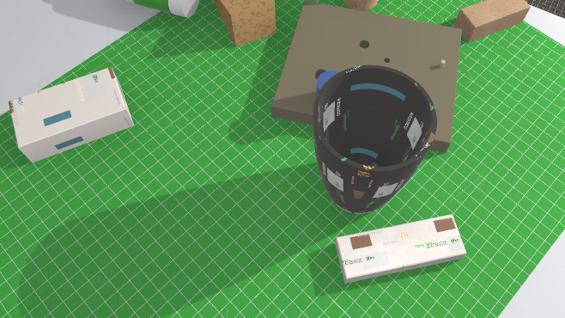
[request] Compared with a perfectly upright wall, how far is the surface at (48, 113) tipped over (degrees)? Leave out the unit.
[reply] 90
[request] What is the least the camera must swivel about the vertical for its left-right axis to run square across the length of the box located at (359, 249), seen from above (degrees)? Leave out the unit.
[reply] 82
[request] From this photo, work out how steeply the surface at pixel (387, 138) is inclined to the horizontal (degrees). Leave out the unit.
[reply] 80
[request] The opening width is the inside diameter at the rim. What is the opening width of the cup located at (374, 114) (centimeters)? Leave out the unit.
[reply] 8
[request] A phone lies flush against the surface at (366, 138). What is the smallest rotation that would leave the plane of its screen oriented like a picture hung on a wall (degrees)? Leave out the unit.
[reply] 11
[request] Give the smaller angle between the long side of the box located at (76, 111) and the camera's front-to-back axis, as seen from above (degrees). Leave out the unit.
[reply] 68
